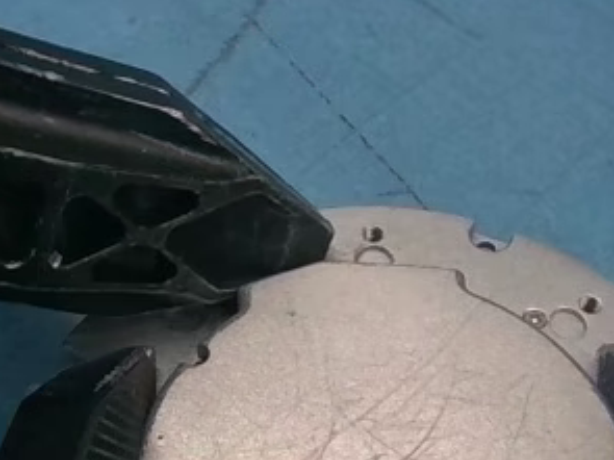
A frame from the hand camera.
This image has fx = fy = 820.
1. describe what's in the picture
black gripper fingers are next to a scratched, round silver metal part with small holes near its rim, over a blue surface with dark lines.
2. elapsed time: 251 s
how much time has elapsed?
251 seconds have elapsed.
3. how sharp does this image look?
it's a bit soft and grainy, though the main shapes are still clear.
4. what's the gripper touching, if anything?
seemingly a round silver metal part
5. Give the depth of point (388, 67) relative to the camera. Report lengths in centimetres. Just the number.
19.3
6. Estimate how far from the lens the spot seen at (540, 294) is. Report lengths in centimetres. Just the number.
11.5
